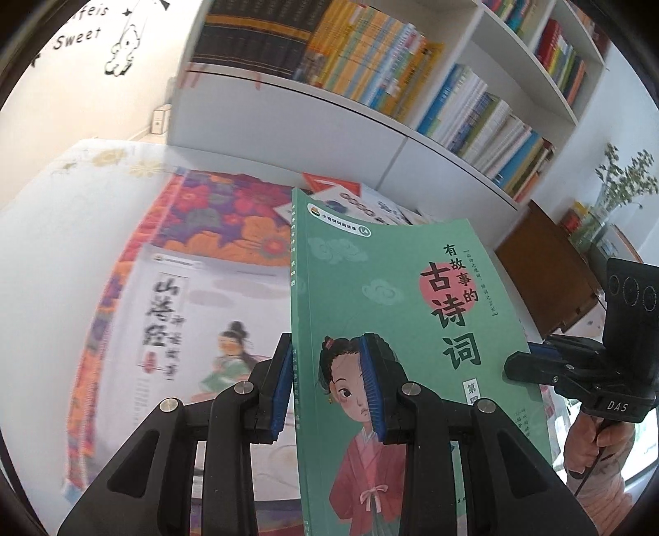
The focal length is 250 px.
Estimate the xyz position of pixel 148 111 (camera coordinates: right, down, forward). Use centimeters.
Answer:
(-173.5, -158.9, 161.3)

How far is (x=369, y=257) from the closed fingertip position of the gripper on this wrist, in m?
0.067

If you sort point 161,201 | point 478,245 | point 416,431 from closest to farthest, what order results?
point 416,431, point 478,245, point 161,201

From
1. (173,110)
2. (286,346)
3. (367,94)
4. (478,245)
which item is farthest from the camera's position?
(367,94)

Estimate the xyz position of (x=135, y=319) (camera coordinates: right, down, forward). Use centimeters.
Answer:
(-17.0, 4.0, 17.4)

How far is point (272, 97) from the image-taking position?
1.290 feet

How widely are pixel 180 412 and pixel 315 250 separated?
0.373ft

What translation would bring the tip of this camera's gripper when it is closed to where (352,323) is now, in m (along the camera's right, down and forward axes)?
(0.014, -0.008, 0.006)

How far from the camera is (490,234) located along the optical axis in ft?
2.350

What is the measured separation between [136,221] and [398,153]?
0.526m

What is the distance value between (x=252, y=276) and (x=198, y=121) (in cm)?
39.4

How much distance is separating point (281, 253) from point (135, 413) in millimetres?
245

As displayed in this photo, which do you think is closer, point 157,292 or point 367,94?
point 157,292

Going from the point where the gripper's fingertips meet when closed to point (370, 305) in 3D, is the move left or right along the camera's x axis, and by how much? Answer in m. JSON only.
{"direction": "right", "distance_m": 0.026}

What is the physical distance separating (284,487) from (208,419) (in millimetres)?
125

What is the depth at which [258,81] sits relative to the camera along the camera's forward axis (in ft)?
1.189

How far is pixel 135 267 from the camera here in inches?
8.03

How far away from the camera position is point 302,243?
0.147 meters

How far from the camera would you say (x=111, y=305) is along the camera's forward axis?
181mm

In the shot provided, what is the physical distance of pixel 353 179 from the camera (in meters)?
0.555

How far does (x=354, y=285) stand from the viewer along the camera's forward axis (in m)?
0.152

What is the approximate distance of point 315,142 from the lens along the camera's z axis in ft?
1.567

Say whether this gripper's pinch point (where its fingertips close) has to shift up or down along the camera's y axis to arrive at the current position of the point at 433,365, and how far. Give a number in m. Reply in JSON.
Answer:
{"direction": "down", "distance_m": 0.022}

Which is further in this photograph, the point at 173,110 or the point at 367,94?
the point at 367,94

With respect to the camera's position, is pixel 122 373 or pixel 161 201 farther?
pixel 161 201

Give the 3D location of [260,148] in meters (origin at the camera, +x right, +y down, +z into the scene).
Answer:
(-0.138, -0.265, 0.471)

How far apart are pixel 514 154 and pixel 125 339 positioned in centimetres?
92.2
